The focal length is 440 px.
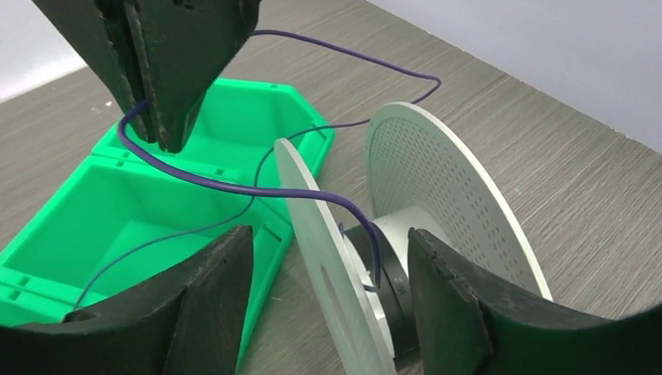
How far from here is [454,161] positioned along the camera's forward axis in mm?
183

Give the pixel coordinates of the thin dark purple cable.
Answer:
[243, 189]

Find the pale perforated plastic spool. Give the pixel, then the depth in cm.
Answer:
[444,195], 20.5 cm

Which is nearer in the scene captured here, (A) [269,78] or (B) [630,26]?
(B) [630,26]

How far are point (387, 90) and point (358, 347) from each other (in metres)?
0.380

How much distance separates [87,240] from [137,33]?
33.7cm

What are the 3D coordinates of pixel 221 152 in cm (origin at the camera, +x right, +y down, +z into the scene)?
(-11.7, -3.8, 46.9)

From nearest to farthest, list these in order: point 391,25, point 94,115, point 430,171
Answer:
point 430,171
point 94,115
point 391,25

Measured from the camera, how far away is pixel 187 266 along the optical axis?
4.27 inches

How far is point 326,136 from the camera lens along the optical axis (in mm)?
425

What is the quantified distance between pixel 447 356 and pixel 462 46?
0.565 metres

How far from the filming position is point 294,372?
318mm

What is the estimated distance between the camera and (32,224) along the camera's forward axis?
12.78 inches

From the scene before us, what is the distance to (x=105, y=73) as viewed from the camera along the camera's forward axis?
0.106 meters

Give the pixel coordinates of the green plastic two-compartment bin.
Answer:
[51, 230]

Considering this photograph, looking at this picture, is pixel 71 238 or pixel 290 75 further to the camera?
pixel 290 75

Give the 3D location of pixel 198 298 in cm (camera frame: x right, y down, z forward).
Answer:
(-2.7, 2.3, 8.9)

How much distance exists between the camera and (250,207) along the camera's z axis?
0.341 meters

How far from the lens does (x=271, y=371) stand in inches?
12.58

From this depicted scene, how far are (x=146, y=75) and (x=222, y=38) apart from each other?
29 millimetres
